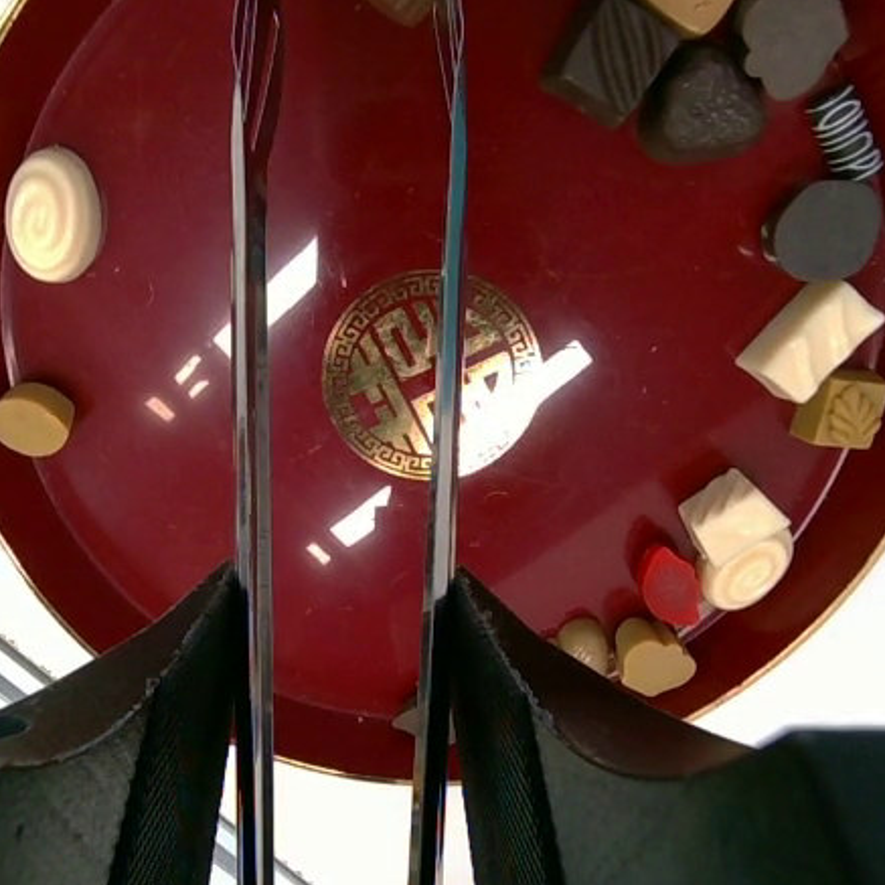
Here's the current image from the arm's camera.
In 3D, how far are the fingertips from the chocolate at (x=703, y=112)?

roughly 0.157 meters

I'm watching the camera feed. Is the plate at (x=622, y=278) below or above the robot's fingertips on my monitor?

above

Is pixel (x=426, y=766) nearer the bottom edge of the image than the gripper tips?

yes

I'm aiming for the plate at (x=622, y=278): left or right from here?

right

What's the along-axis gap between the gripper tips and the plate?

roughly 0.119 meters

